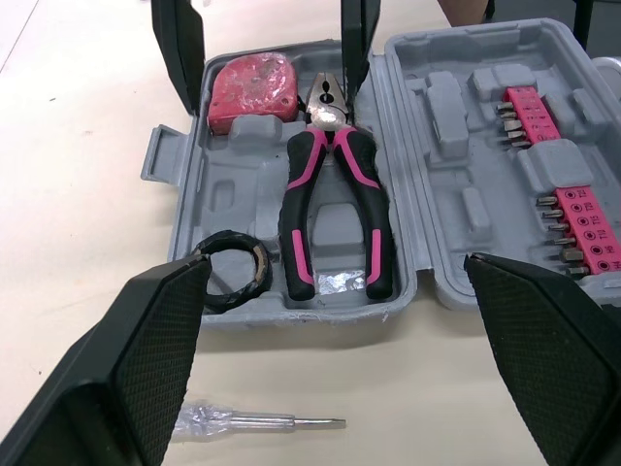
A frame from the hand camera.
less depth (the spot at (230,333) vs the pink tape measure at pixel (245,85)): the spot at (230,333)
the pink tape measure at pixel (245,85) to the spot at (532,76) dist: 18 centimetres
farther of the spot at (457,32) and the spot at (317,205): the spot at (457,32)
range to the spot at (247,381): 18 centimetres
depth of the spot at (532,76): 22 centimetres
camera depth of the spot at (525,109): 22 centimetres
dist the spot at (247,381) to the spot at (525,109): 21 centimetres
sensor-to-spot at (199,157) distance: 23 centimetres
